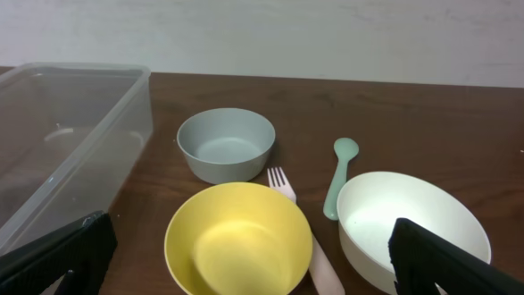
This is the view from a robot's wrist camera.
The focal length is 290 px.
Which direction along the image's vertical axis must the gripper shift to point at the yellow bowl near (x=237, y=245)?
down
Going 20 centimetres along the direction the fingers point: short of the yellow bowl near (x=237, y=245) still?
no
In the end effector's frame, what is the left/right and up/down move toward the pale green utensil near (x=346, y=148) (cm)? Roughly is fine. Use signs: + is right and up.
(+13, -11)
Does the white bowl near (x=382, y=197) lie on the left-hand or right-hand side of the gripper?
right
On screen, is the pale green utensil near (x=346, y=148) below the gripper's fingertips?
no
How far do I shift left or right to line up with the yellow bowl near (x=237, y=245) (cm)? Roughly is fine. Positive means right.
-1
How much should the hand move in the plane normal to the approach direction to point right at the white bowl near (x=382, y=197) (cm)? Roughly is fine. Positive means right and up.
(+14, -11)
